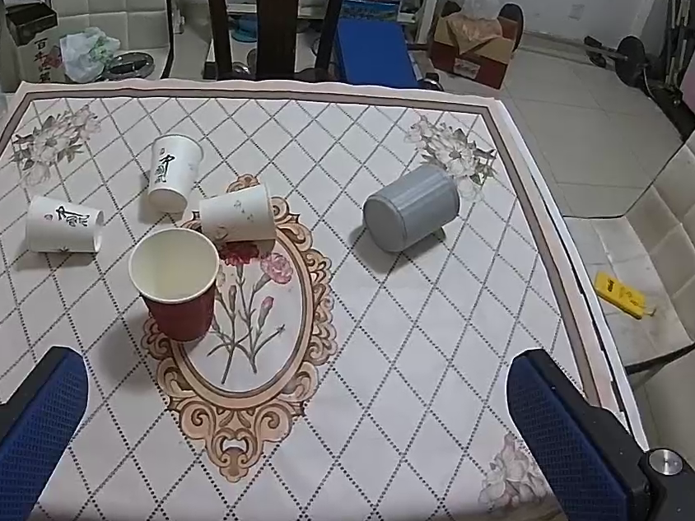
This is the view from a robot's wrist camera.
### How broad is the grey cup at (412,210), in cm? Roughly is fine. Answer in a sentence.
The physical width of the grey cup at (412,210) comes out to 8 centimeters.

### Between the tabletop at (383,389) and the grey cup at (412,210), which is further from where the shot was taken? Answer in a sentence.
Between the grey cup at (412,210) and the tabletop at (383,389), the more distant from the lens is the grey cup.

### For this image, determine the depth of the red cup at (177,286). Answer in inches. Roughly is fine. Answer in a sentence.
The distance between the lens and the red cup at (177,286) is 18 inches.

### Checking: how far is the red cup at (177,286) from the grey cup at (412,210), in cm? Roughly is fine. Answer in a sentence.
The grey cup at (412,210) lies at a distance from the red cup at (177,286) of about 28 centimeters.

